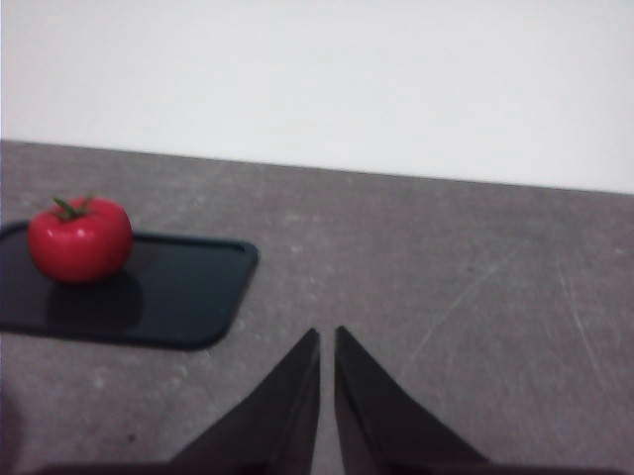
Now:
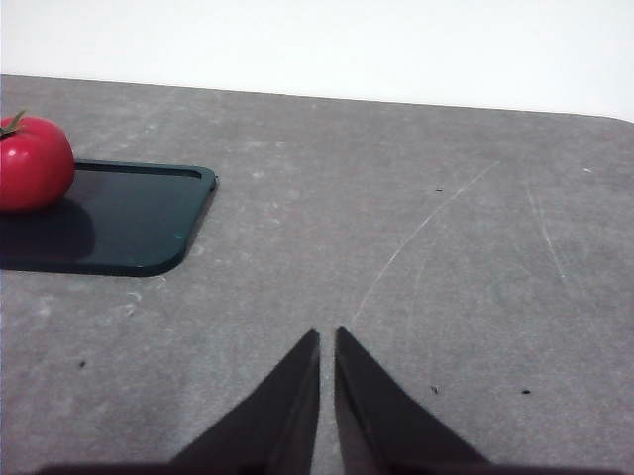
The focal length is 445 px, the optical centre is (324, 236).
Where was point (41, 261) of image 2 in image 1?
[98, 333]
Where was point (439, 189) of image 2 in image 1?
[470, 268]
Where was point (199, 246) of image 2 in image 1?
[241, 322]
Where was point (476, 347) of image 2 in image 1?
[509, 440]
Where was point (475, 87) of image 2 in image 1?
[505, 164]
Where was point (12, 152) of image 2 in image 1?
[80, 232]
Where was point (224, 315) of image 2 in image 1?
hidden
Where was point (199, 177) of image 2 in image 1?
[242, 251]
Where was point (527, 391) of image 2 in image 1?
out of view
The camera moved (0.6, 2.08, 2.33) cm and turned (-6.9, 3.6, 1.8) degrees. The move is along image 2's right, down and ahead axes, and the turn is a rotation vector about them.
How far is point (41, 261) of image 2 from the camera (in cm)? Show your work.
In image 1: (98, 333)
Lens distortion: small
Without the rotation = (98, 333) rotated by (6.9, -3.6, -1.8) degrees = (69, 288)
Disparity in x = 69 - 41 = 28 px
Pixels from centre = 69 - 324 = -255 px
Depth = (focal length * move right - pixels from centre * move ahead) / disparity = (445 * 0.6 - (-255) * 2.33) / 28 = (267 - (-594.15)) / 28 = 861.15 / 28 = 30.8 cm
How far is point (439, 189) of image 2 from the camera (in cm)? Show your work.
In image 1: (470, 268)
Lens distortion: small
Without the rotation = (470, 268) rotated by (6.9, -3.6, -1.8) degrees = (440, 210)
Disparity in y = 210 - 189 = 21 px
Pixels from centre = 210 - 236 = -26 px
Depth = (focal length * move down - pixels from centre * move ahead) / disparity = (445 * 2.08 - (-26) * 2.33) / 21 = (925.6 - (-60.58)) / 21 = 986.18 / 21 = 47.0 cm
